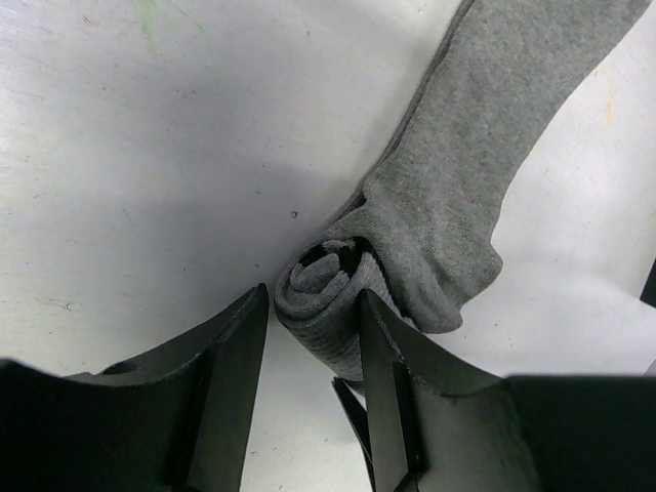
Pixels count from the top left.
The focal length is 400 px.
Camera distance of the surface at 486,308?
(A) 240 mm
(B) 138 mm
A
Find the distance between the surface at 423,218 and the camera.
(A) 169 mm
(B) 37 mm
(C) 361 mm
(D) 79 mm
A
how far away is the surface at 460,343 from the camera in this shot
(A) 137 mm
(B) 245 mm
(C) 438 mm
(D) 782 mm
B
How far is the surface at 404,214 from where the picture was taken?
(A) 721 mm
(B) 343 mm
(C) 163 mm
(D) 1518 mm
C
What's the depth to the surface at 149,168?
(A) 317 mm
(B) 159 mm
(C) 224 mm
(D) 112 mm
D
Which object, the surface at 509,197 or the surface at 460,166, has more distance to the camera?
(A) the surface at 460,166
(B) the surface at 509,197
B
